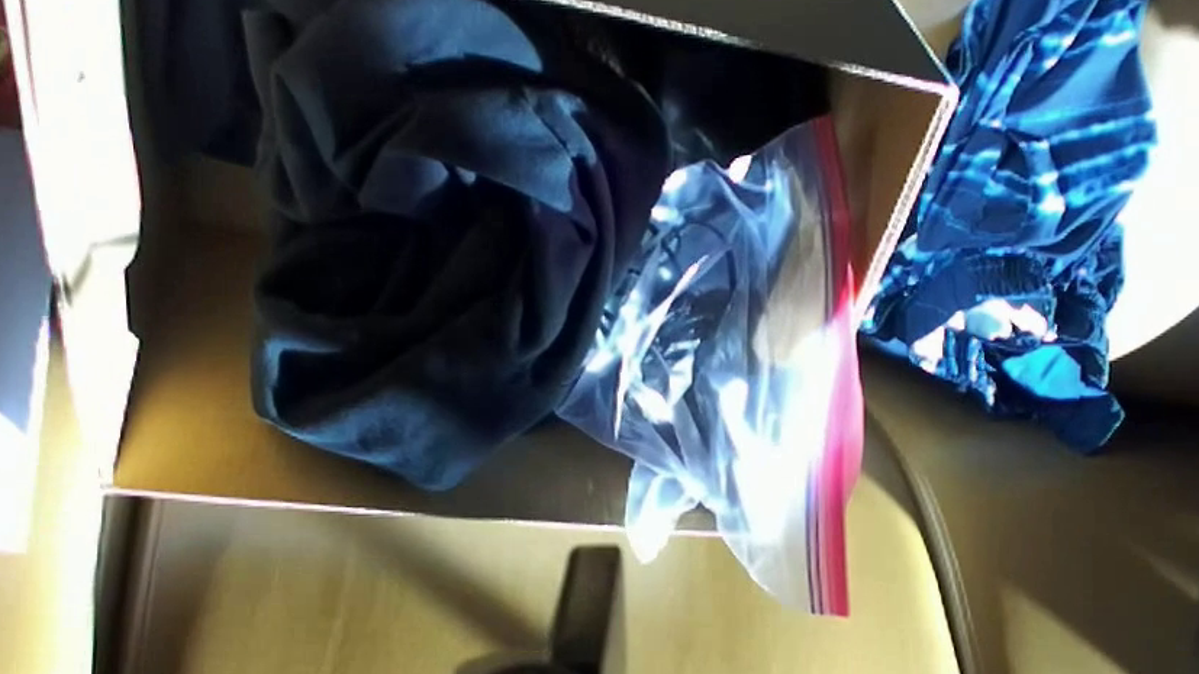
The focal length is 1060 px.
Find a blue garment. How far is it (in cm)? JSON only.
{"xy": [1005, 276], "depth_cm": 91.7}
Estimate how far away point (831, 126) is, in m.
0.576
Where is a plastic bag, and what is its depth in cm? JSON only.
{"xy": [715, 392], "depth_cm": 62.8}
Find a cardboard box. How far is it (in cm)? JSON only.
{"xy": [786, 10], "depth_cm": 49.4}
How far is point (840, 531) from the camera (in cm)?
57.2
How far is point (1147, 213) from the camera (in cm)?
93.7
